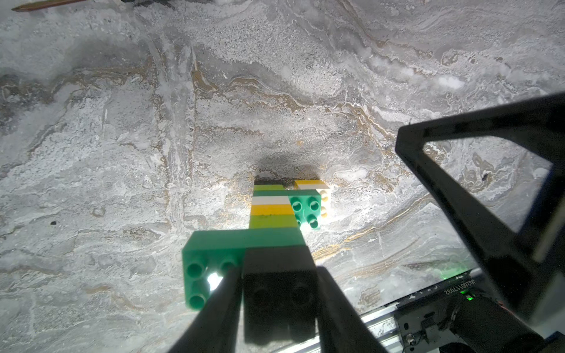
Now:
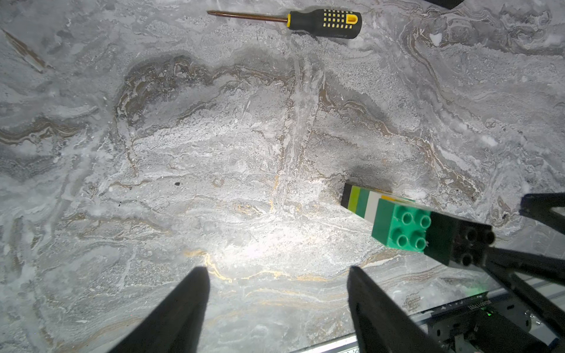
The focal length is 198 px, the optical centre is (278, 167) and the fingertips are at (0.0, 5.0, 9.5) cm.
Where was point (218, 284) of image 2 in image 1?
[133, 315]
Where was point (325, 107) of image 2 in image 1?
[204, 94]
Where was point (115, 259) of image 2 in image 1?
[16, 309]
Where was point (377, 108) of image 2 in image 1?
[277, 77]
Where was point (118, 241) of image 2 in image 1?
[13, 292]
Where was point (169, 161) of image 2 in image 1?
[36, 200]
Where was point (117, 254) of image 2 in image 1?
[17, 305]
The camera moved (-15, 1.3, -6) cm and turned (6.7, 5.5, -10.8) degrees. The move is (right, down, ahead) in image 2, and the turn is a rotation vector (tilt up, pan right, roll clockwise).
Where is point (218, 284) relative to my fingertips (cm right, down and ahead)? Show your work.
Match in image 1: (133, 315)
Lens distortion: small
Corrected for the turn = (133, 315) rotated by (-6.7, -5.5, 10.8) degrees = (51, 332)
Shift in x = 51 - 218 = -167 px
Pixels from centre = 51 - 278 = -227 px
Depth = (focal length · move right - pixels from centre · move ahead) / shift = (198 · (-15) - (-227) · (-6)) / (-167) = (-2970 - 1362) / (-167) = -4332 / (-167) = 25.9 cm
Right of the camera ≈ -7.8 cm
Down from the camera ≈ 14.3 cm
From the fingertips = (right, down, depth) - fingertips = (-7.8, 14.3, 25.9) - (0.0, 5.0, 9.5) = (-7.8, 9.3, 16.4) cm
Would the fingertips close on that exact spot? no
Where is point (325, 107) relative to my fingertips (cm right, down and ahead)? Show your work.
Match in image 1: (204, 94)
Lens distortion: small
Corrected for the turn = (204, 94) rotated by (-6.7, -5.5, 10.8) degrees = (198, 103)
Shift in x = 198 - 325 = -127 px
Pixels from centre = 198 - 278 = -80 px
Depth = (focal length · move right - pixels from centre · move ahead) / shift = (198 · (-15) - (-80) · (-6)) / (-127) = (-2970 - 480) / (-127) = -3450 / (-127) = 27.2 cm
Right of the camera ≈ 6.4 cm
Down from the camera ≈ -7.7 cm
From the fingertips = (right, down, depth) - fingertips = (6.4, -7.7, 27.2) - (0.0, 5.0, 9.5) = (6.4, -12.7, 17.7) cm
Would the fingertips close on that exact spot? no
